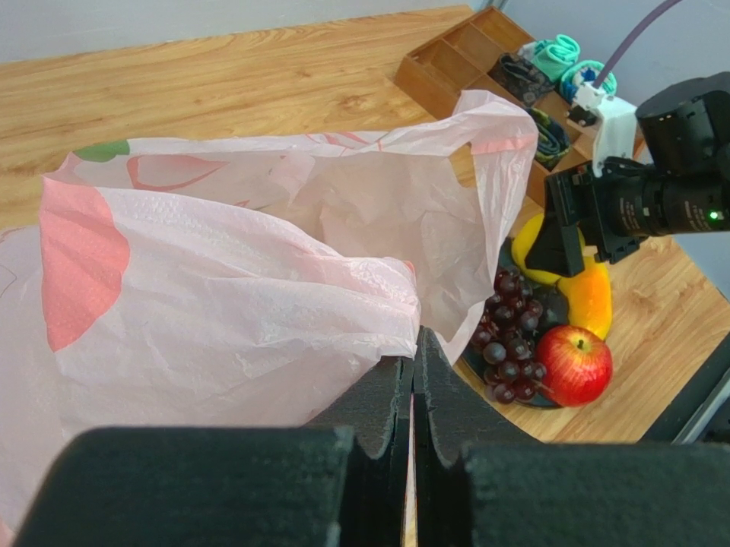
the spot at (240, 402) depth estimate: 4.9 inches
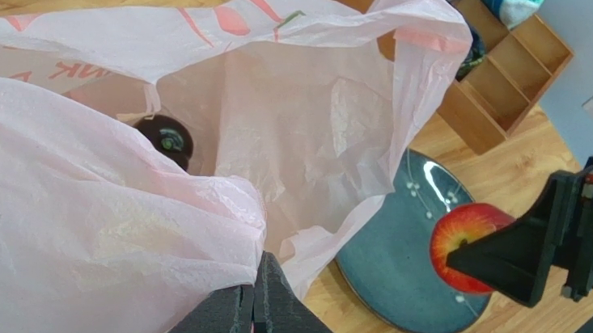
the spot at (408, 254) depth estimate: 22.2 inches
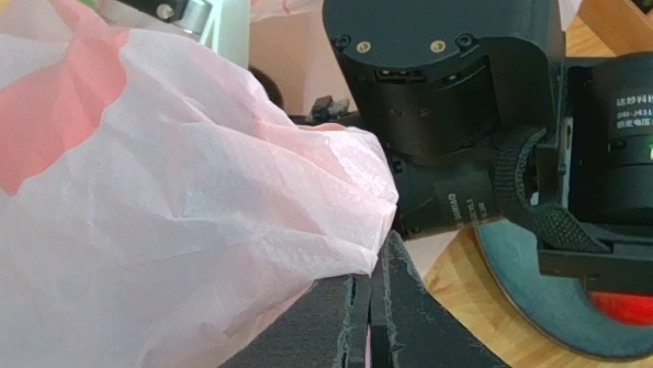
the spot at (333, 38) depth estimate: 8.0 inches
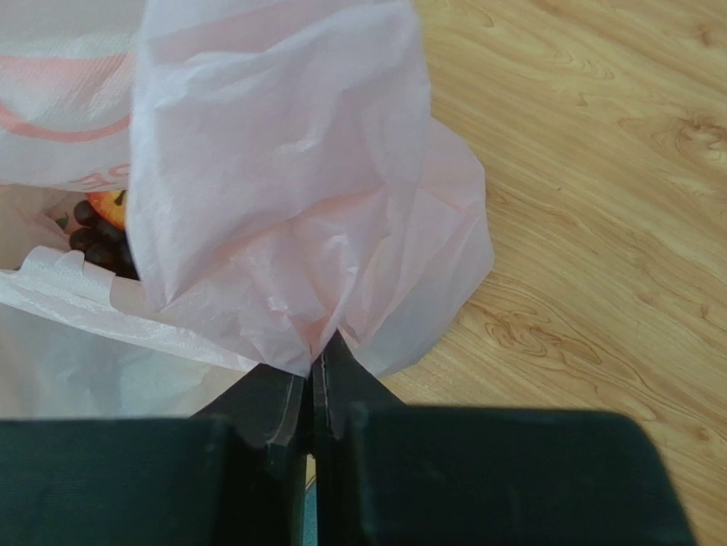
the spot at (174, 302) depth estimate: 3.7 inches
